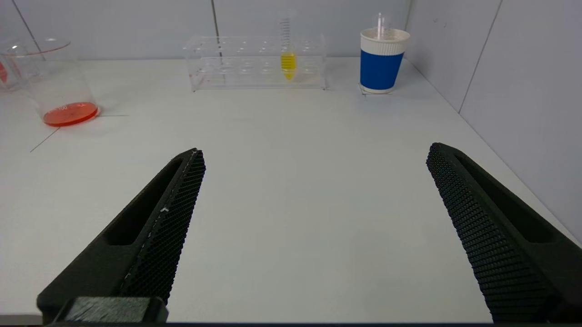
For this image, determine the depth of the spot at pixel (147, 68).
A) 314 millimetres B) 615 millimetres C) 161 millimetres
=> B
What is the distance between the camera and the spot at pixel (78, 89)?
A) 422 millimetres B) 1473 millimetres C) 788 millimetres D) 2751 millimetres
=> A
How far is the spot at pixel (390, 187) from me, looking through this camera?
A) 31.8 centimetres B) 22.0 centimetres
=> A
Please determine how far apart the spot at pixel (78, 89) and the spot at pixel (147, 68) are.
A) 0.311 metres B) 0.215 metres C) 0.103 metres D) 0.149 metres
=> B
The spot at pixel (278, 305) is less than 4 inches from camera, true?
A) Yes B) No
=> B
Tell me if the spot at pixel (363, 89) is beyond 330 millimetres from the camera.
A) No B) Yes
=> B
